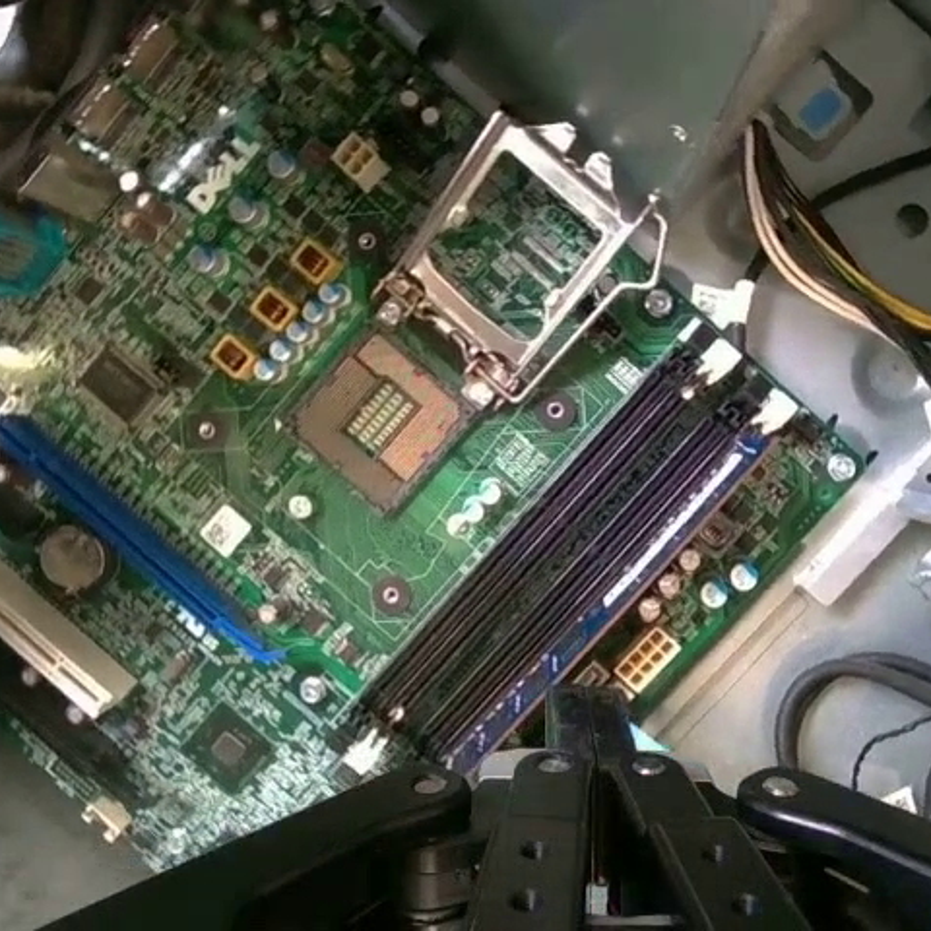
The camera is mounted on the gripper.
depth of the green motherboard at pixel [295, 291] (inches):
9.0
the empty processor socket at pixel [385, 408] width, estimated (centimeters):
4.0
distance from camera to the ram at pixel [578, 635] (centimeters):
20.5
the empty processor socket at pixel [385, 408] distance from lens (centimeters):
23.0
